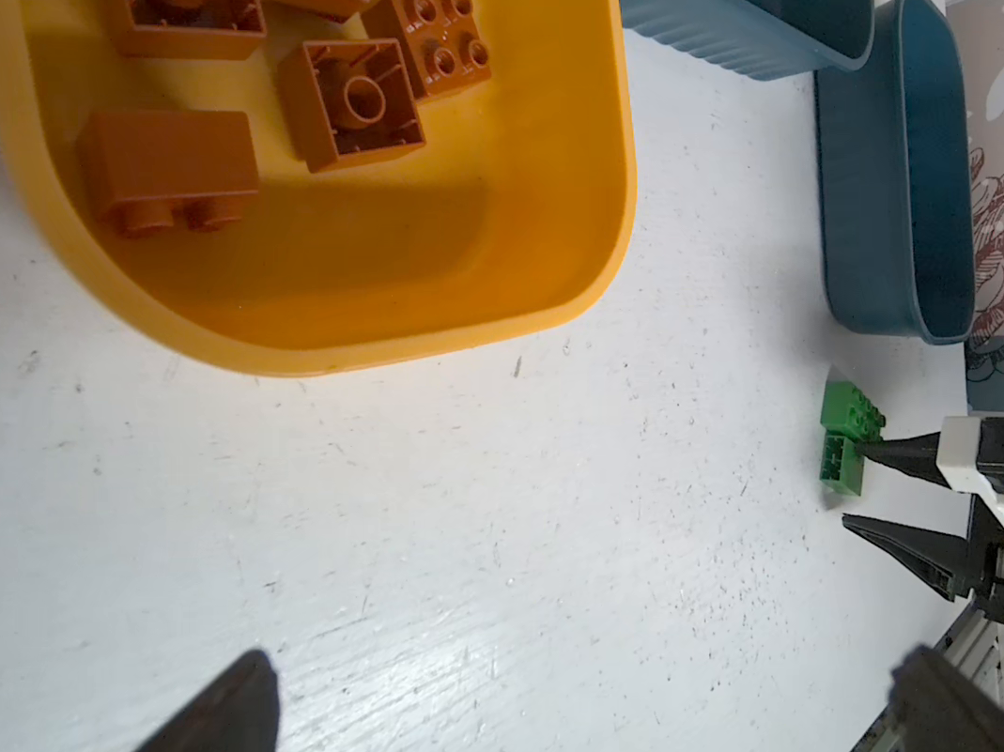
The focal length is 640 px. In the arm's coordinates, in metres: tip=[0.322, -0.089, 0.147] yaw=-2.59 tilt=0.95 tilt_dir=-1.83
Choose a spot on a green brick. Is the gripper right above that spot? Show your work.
Green brick: at (848, 413)
Spot straight below the gripper: (251, 548)
Offset right in the picture ≈ 0.392 m
Offset up in the picture ≈ 0.032 m
Picture right, in the arm's axes = (cos(yaw), sin(yaw)) = (cos(-2.59), sin(-2.59)) = (-0.852, -0.524)
Picture up, in the arm's axes = (-sin(yaw), cos(yaw)) = (0.524, -0.852)
Move = offset right × picture right + offset up × picture up = 0.392 × (-0.852, -0.524) + 0.032 × (0.524, -0.852) = (-0.317, -0.233) m
Target = tip + move = (0.322, -0.089) + (-0.317, -0.233) = (0.005, -0.322) m
Distance to move = √((-0.317)² + (-0.233)²) = 0.393 m
Lined up (within 0.02 m)? 0.393 ≥ 0.02, so no
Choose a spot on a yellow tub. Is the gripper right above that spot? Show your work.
Yellow tub: at (460, 245)
Spot straight below the gripper: (251, 548)
Offset right in the picture ≈ 0.065 m
Offset up in the picture ≈ 0.095 m
Picture right, in the arm's axes = (cos(yaw), sin(yaw)) = (cos(-2.59), sin(-2.59)) = (-0.852, -0.524)
Picture up, in the arm's axes = (-sin(yaw), cos(yaw)) = (0.524, -0.852)
Move = offset right × picture right + offset up × picture up = 0.065 × (-0.852, -0.524) + 0.095 × (0.524, -0.852) = (-0.006, -0.115) m
Target = tip + move = (0.322, -0.089) + (-0.006, -0.115) = (0.316, -0.204) m
Distance to move = √((-0.006)² + (-0.115)²) = 0.115 m
Lined up (within 0.02 m)? 0.115 ≥ 0.02, so no
